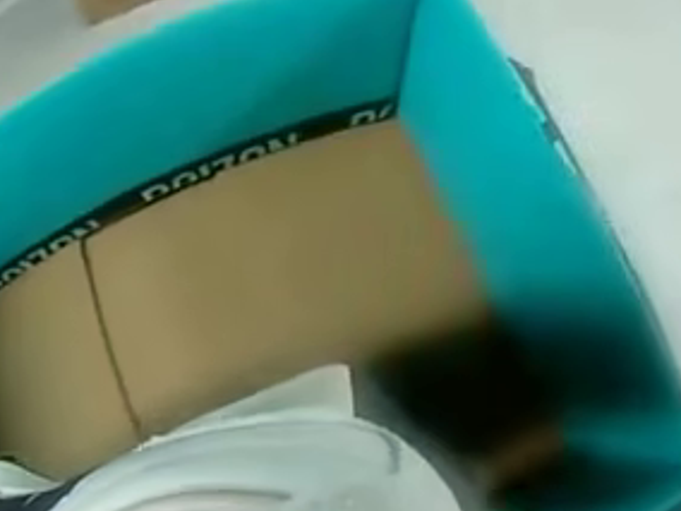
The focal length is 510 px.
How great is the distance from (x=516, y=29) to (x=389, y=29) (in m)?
1.33

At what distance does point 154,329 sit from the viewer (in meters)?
0.33

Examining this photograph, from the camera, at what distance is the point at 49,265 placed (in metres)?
0.34

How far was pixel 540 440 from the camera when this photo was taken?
29.4 cm

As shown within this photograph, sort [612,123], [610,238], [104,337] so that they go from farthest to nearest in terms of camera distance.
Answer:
1. [612,123]
2. [104,337]
3. [610,238]

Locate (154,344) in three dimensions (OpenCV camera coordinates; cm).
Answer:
(-12.9, 5.4, 32.8)

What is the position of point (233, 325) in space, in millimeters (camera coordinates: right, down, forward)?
(-72, 43, 330)

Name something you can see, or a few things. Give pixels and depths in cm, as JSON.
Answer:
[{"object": "teal shoebox", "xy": [511, 193], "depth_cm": 24.4}]

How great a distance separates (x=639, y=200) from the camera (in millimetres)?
1205

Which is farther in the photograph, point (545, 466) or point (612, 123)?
point (612, 123)

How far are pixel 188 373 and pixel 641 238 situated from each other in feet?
4.04

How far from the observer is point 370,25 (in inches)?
10.75

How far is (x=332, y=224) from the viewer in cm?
34.8

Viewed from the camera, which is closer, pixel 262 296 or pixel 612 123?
pixel 262 296

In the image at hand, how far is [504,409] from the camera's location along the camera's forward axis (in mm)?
303

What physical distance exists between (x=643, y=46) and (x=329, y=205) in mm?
1584

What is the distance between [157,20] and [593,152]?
53.89 inches

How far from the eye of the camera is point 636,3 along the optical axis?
1453mm
